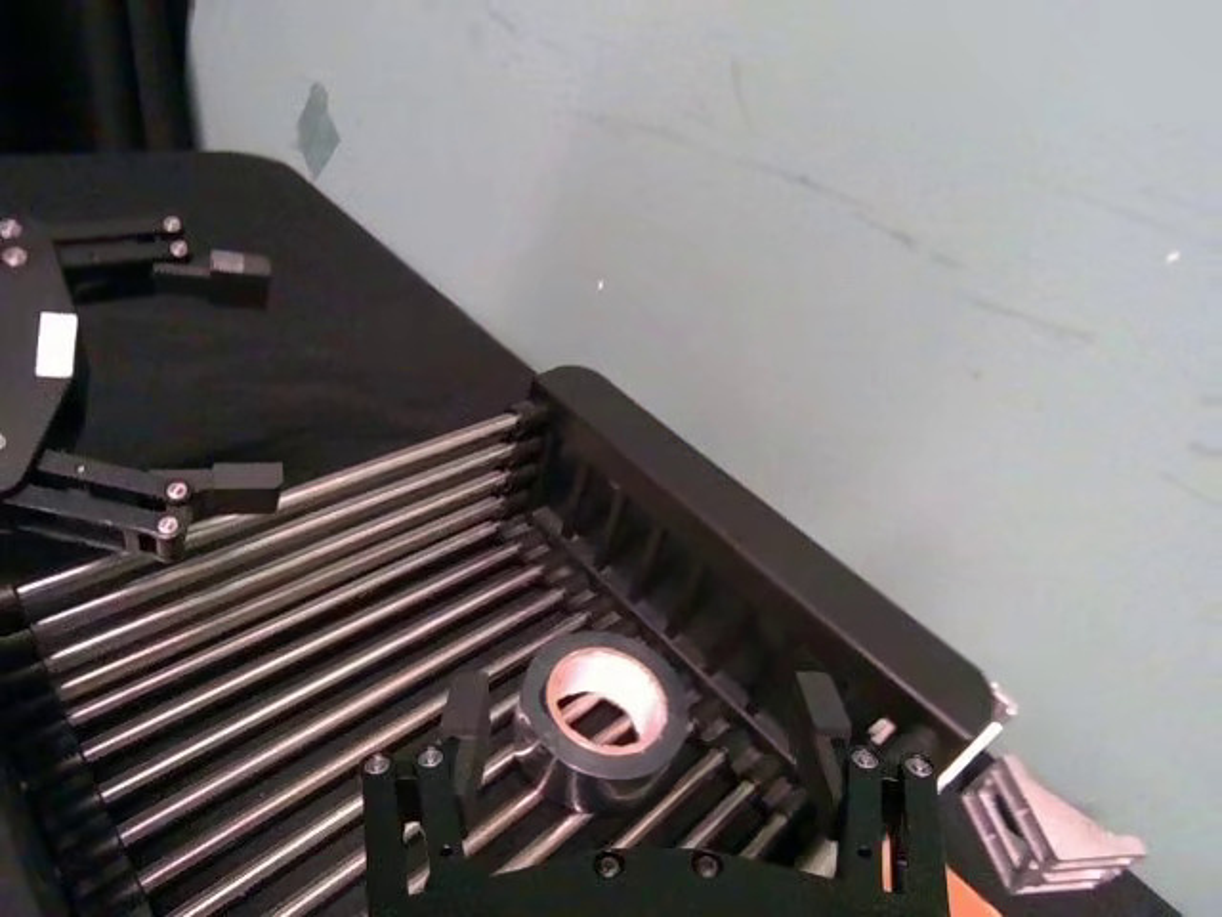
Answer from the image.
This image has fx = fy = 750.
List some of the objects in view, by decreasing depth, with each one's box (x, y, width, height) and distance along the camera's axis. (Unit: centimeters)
- silver metal bracket: [962, 757, 184, 137]; 27.7 cm
- black roller rack: [0, 369, 1002, 548]; 24.9 cm

